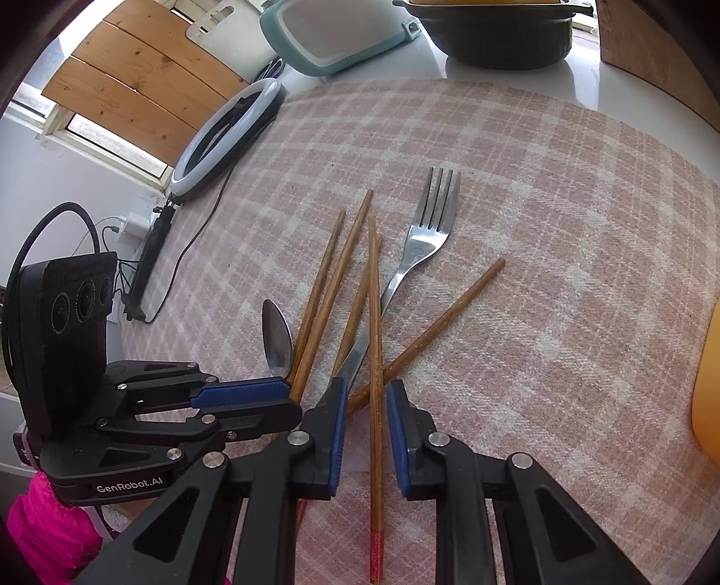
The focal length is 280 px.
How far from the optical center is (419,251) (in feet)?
0.494

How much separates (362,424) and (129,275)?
53.1cm

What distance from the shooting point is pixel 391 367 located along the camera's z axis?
0.140m

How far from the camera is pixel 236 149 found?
0.287 m

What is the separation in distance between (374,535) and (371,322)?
0.401ft

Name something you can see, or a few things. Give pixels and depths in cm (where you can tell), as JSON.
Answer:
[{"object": "black pot", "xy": [500, 32]}, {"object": "ring light", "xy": [224, 134]}, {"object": "fork", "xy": [423, 243], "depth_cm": 15.1}, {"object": "teal tray", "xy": [333, 32]}]

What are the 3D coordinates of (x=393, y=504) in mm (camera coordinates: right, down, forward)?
(17, 104, 124)

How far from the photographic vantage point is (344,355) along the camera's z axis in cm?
15.6

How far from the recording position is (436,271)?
14.5cm

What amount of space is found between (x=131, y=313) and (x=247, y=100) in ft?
1.315

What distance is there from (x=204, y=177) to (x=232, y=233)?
138 millimetres

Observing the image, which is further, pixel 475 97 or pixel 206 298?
pixel 206 298

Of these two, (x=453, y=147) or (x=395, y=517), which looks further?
(x=453, y=147)

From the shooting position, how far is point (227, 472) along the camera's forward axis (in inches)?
2.40

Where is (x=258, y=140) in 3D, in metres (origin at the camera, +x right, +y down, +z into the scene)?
(-0.136, -0.225, 0.292)

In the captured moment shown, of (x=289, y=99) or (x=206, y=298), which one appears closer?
(x=206, y=298)

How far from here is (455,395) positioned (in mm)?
126

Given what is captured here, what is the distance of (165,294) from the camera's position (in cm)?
31.6
